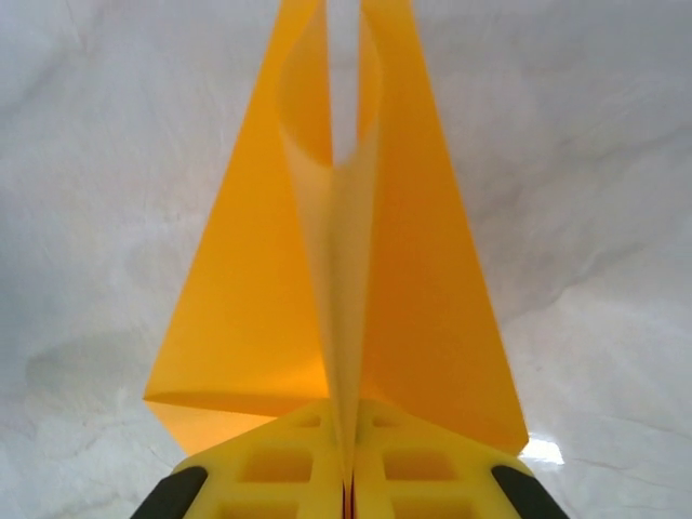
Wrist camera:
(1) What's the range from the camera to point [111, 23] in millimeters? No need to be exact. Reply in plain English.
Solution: Looking through the camera, point [111, 23] is about 154 millimetres away.
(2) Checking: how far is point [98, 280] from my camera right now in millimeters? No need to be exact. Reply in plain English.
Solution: The estimated depth of point [98, 280] from the camera is 177 millimetres.
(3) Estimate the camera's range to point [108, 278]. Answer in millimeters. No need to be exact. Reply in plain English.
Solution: The picture puts point [108, 278] at a depth of 175 millimetres.
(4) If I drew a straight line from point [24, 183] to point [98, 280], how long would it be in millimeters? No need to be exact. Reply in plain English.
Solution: The actual distance between point [24, 183] and point [98, 280] is close to 54 millimetres.
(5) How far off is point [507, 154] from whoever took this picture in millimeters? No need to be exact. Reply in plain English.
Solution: Looking through the camera, point [507, 154] is about 123 millimetres away.
